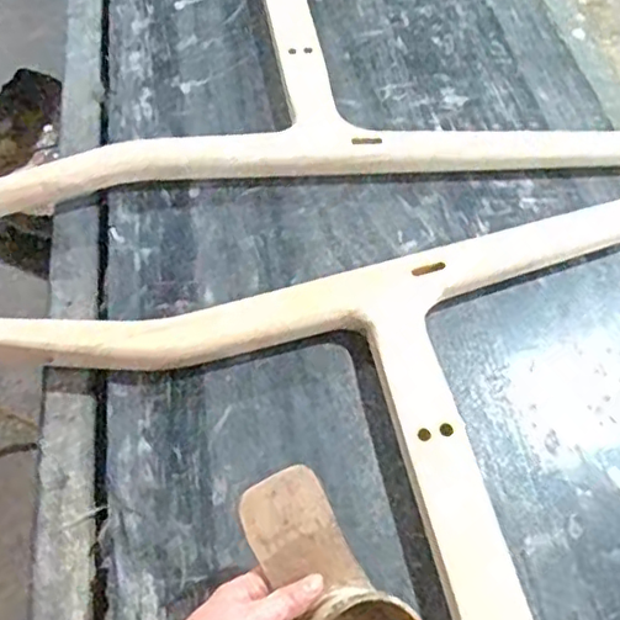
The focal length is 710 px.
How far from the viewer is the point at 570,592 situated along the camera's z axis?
553 millimetres

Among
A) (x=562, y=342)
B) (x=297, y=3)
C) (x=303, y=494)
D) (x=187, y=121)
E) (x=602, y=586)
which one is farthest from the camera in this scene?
(x=297, y=3)

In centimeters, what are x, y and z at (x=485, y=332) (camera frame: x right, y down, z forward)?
(16.4, 2.1, 66.5)

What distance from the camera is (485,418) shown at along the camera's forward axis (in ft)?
2.038

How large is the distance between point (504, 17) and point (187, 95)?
437 mm

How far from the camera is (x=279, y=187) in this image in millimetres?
762

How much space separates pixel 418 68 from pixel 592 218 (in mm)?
305

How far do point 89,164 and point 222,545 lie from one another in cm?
41.3

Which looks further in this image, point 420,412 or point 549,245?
point 549,245

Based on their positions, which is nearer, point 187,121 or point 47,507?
point 47,507

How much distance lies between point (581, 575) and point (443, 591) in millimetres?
112

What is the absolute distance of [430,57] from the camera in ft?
2.941

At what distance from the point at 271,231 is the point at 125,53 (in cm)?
33.6

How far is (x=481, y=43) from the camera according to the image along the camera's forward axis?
0.908 metres

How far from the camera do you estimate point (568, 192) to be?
768 millimetres

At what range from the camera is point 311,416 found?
0.625m

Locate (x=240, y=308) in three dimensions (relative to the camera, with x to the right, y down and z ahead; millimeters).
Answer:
(-63, -1, 652)

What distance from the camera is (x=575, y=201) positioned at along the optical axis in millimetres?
760

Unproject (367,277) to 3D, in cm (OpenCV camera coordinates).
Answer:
(5.5, -3.0, 66.9)

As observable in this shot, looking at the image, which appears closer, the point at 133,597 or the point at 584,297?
the point at 133,597

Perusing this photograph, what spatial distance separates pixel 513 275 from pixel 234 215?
0.290 m

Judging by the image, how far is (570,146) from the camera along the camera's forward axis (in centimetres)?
79.2

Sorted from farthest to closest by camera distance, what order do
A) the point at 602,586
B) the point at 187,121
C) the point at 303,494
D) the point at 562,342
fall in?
the point at 187,121, the point at 562,342, the point at 602,586, the point at 303,494
